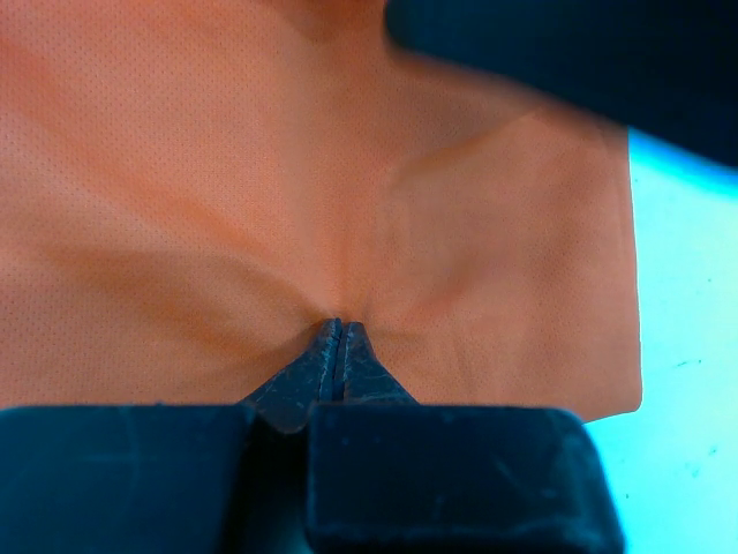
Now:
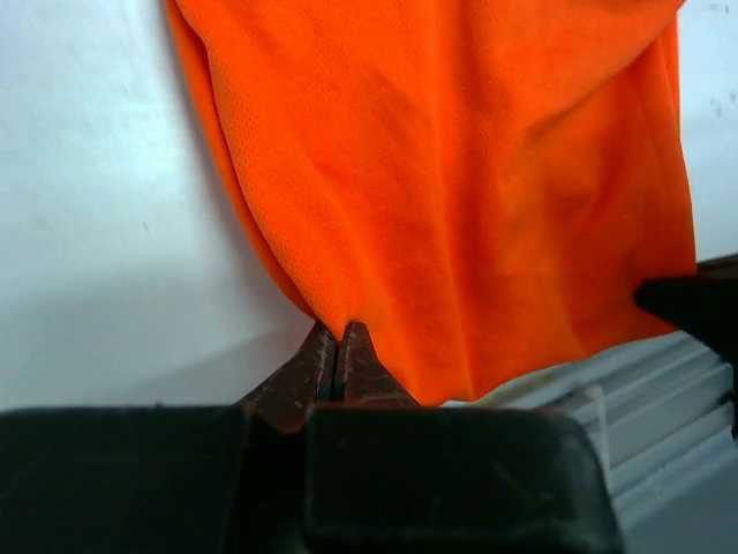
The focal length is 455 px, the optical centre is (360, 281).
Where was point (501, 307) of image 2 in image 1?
out of view
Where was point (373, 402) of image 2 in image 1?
on the gripper
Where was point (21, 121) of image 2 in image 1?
out of view
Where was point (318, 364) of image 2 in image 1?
on the gripper
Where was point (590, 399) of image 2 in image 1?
out of view
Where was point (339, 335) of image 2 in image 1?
on the gripper
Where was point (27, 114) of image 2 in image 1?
out of view
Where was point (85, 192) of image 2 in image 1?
out of view
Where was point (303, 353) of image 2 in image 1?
on the gripper
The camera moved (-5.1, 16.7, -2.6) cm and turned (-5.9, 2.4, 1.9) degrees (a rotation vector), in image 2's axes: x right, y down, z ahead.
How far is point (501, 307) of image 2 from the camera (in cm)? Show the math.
Same point in image 1: out of view, so can't triangulate
Estimated depth: about 19.3 cm
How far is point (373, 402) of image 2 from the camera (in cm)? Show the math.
Same point in image 1: it moves with the camera, so can't triangulate
Estimated depth: about 8.2 cm
